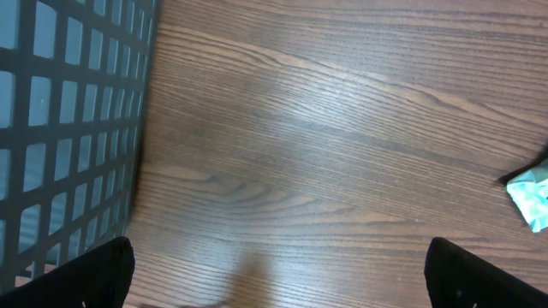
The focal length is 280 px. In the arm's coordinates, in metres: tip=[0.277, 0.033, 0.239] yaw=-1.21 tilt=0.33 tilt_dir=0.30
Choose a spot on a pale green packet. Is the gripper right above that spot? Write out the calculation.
Pale green packet: at (527, 185)
Going straight down, the gripper lands at: (270, 156)
Error right in the picture ≈ 0.319 m
Error up in the picture ≈ -0.033 m
Picture right, in the arm's axes = (cos(yaw), sin(yaw)) = (cos(-1.21), sin(-1.21)) = (0.353, -0.936)
Picture up, in the arm's axes = (-sin(yaw), cos(yaw)) = (0.936, 0.353)
Move = error right × picture right + error up × picture up = 0.319 × (0.353, -0.936) + (-0.033) × (0.936, 0.353) = (0.082, -0.310) m
Target = tip + move = (0.277, 0.033) + (0.082, -0.310) = (0.359, -0.277) m
Length of the move = √(0.082² + (-0.310)²) = 0.321 m
Lined up (within 0.02 m)? 0.321 ≥ 0.02, so no
